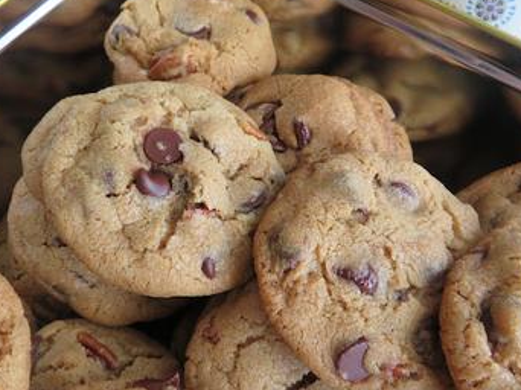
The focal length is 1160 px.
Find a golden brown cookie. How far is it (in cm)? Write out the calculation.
Location: (154, 186)
Edge pixels: (29, 137), (255, 226)
Apparent size = √((255 − 29)² + (226 − 137)²) = 243 px
Actual size ≈ 7.2 cm
Distance = focal length × actual size / apparent size = 1160 × 7.2 / 243 = 34.4 cm
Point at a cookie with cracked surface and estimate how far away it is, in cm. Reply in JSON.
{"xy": [364, 273], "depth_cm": 33.4}
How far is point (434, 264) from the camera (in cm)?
34.1
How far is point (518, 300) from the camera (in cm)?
32.3
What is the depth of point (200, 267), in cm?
33.7
